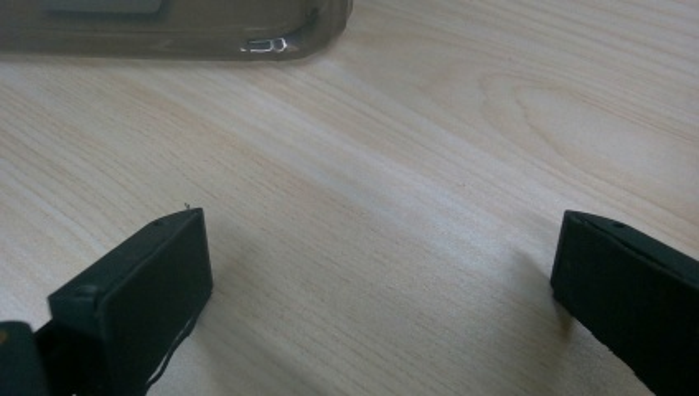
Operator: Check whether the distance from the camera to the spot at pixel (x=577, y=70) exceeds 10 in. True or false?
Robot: false
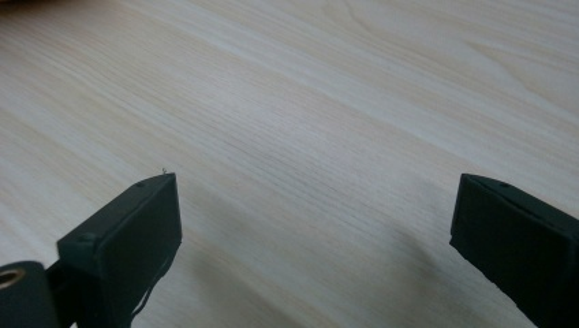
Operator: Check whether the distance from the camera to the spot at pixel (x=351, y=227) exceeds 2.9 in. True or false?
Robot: true
